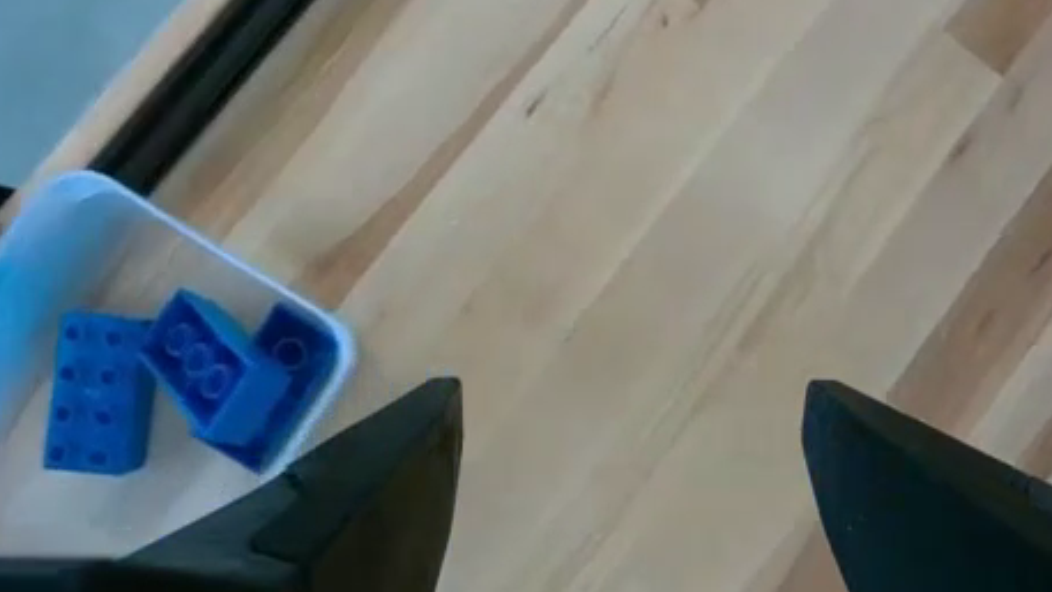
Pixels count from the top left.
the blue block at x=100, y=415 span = 64 millimetres
